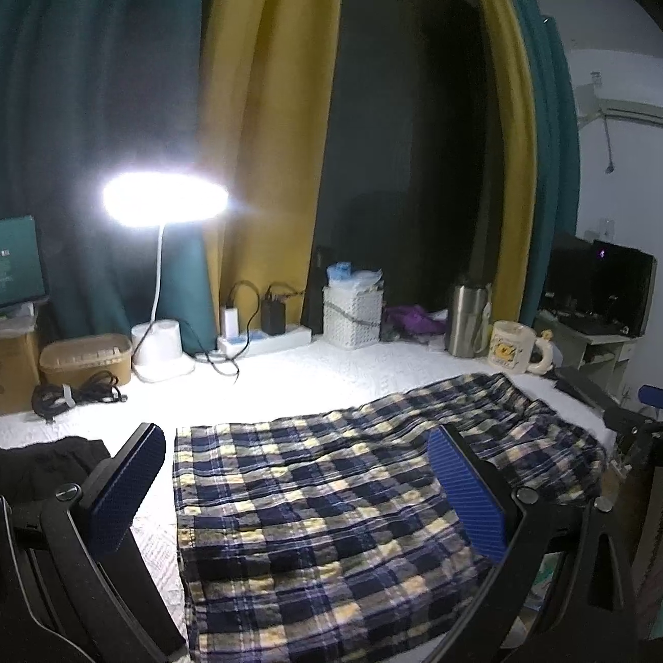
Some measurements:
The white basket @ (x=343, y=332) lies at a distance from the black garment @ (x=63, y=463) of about 0.541 metres.
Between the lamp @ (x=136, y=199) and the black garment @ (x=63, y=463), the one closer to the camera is the black garment.
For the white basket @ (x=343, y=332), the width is 0.121 metres.
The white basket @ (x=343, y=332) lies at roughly 0.637 metres from the camera.
